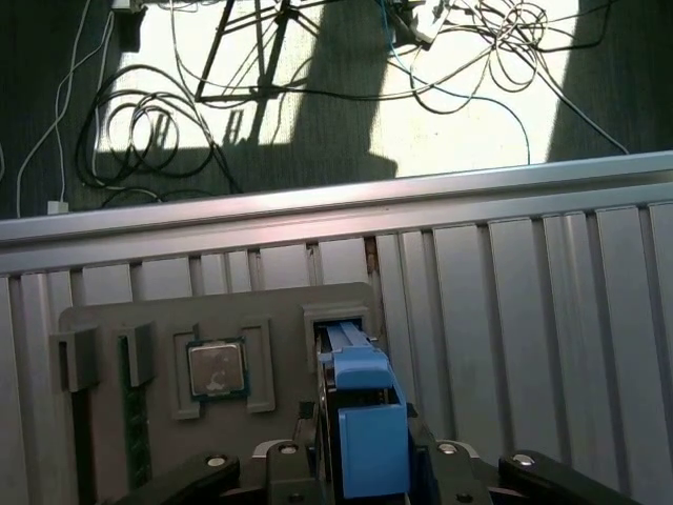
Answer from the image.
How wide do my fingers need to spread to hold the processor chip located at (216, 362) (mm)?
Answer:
Just about 34 mm.
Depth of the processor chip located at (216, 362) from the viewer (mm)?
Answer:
The depth is 259 mm.
